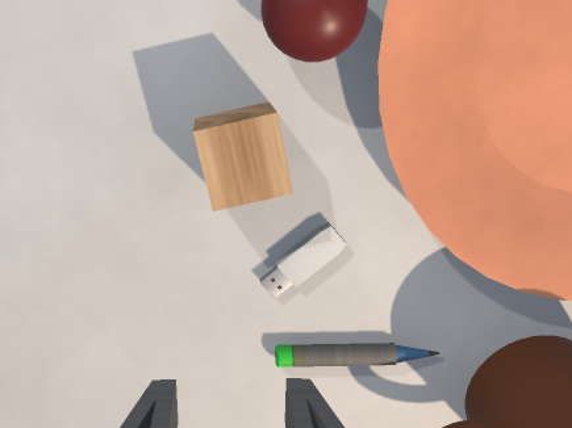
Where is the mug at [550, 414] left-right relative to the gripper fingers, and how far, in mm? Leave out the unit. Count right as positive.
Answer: 146
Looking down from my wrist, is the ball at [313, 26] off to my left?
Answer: no
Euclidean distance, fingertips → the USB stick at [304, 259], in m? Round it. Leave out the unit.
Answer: 0.19
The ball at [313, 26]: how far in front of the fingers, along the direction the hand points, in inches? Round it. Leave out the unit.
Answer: 6
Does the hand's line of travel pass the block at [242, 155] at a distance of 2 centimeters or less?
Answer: yes
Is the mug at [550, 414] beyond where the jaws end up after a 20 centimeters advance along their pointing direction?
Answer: no
